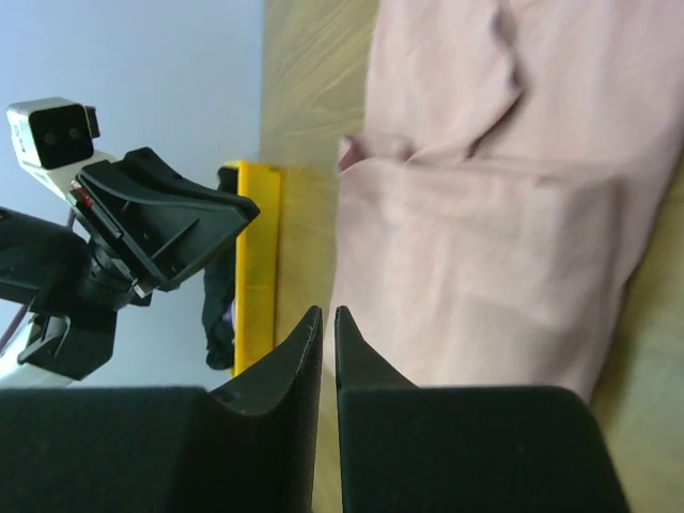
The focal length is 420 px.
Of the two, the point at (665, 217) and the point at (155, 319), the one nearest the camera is the point at (665, 217).
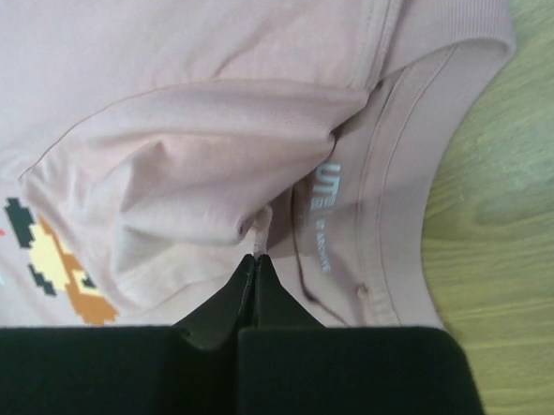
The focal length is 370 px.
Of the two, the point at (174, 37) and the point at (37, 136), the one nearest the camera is the point at (174, 37).
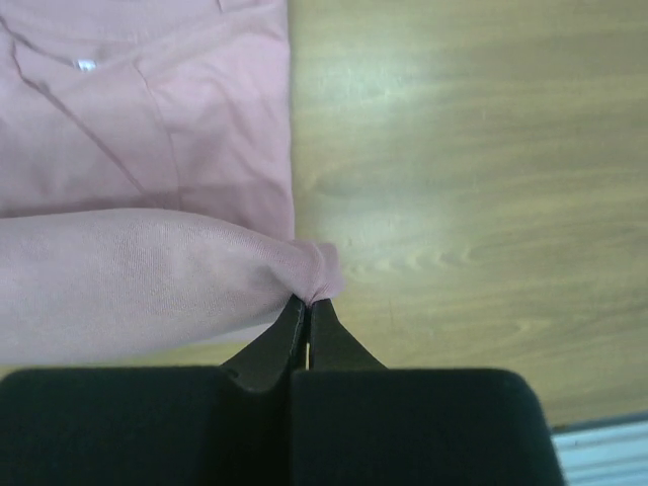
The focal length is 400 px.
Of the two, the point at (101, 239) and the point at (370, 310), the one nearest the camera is the point at (101, 239).
